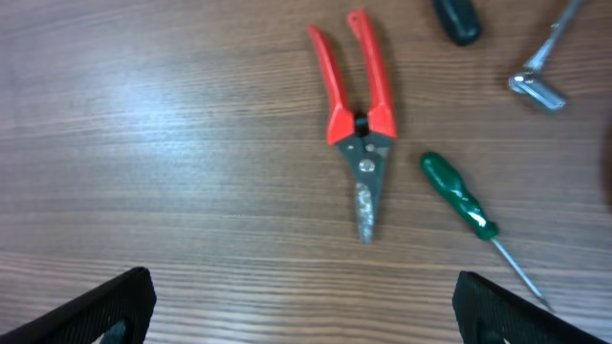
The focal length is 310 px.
From the viewpoint of this photo, the green screwdriver at pixel (445,178) is 21.4 cm away.
With the gripper as reference, the green screwdriver at pixel (445,178) sits to the right.
